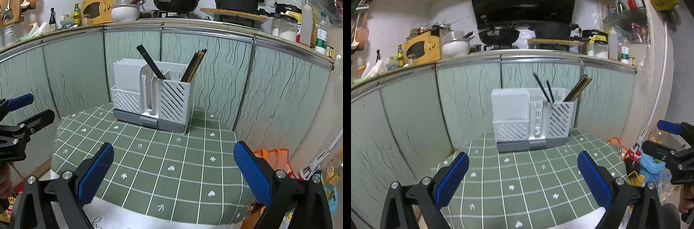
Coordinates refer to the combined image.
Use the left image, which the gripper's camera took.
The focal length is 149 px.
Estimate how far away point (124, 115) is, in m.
0.444
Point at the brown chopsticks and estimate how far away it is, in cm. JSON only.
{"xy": [194, 66], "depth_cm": 30.2}
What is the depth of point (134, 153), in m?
0.351
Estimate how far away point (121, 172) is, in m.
0.297
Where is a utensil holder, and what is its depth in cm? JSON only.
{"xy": [154, 101], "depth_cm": 40.5}
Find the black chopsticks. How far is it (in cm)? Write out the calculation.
Location: (151, 63)
Edge pixels: (138, 45), (162, 79)
Apparent size = √((162 - 138)² + (79 - 45)²) = 42 px
Real size ≈ 10.1 cm
Distance from the camera = focal length × real size / apparent size = 149 × 10.1 / 42 = 35.8 cm
